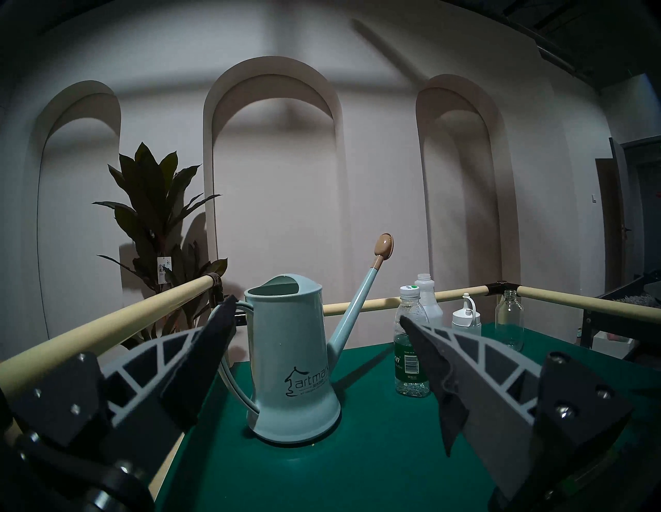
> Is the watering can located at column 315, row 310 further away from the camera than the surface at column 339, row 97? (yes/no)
no
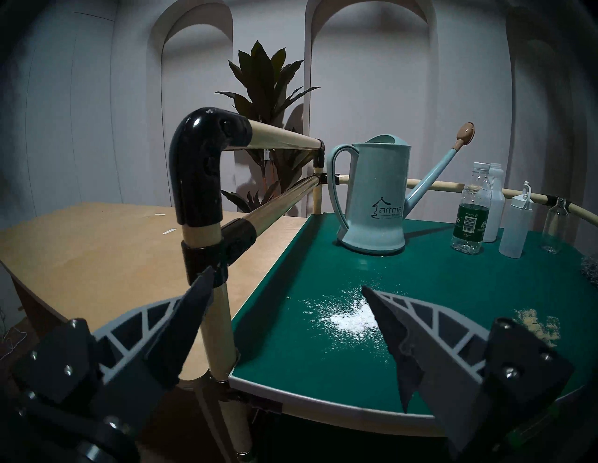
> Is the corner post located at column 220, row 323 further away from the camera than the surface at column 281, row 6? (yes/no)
no
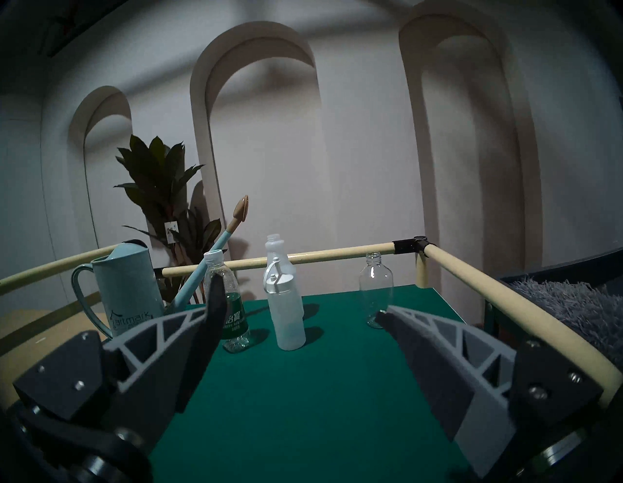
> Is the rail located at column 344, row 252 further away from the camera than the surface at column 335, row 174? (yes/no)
no
